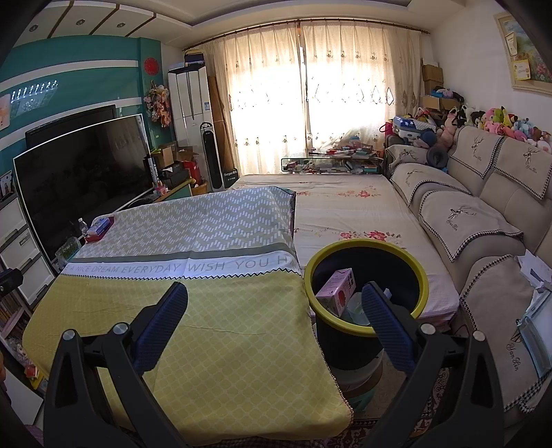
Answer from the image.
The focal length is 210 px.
Distance of the point at (325, 232) from the lens in centimetres?
Answer:
Roughly 135 cm from the viewpoint.
How far away from the viewer does the point at (385, 100) sit in centimetres?
Answer:
The depth is 215 cm.
Determine whether the point at (267, 347) is positioned at a distance of less than 30 cm from the camera.
Answer:
yep
How far apart are the point at (136, 262) and the point at (285, 111) in real space, point to point in centimetres?
Answer:
About 274 cm apart.
Now find how far the point at (385, 100) is from the point at (267, 347). Give it in centimetres.
Answer:
It comes to 301 cm.
depth from camera for the point at (136, 262)
Give it in centimetres.
Answer:
Roughly 37 cm from the viewpoint.
How far is the point at (217, 259) from where the picture was taken in centimetres?
Answer:
The depth is 36 cm.
I need to know: is the point at (285, 111) over 190 cm from the camera?
Answer:
yep
